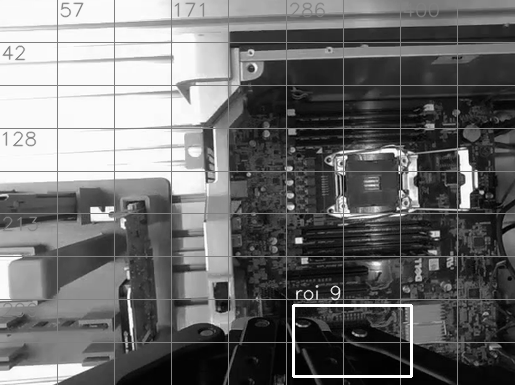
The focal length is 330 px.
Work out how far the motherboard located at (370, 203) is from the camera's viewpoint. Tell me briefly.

Looks like 360 mm.

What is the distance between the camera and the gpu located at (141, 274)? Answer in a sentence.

The gpu located at (141, 274) sits about 317 mm away.

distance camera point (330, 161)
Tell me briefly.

About 359 mm from the camera.

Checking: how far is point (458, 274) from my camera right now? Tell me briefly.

366 mm, roughly.

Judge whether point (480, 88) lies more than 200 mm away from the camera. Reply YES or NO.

YES

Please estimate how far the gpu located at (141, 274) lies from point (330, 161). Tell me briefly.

Approximately 226 mm.

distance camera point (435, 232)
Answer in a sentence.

It's 347 mm away.

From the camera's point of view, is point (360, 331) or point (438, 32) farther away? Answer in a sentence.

Point (438, 32) is deeper.

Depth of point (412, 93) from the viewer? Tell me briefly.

Maybe 343 mm.

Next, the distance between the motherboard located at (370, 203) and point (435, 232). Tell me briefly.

73 mm

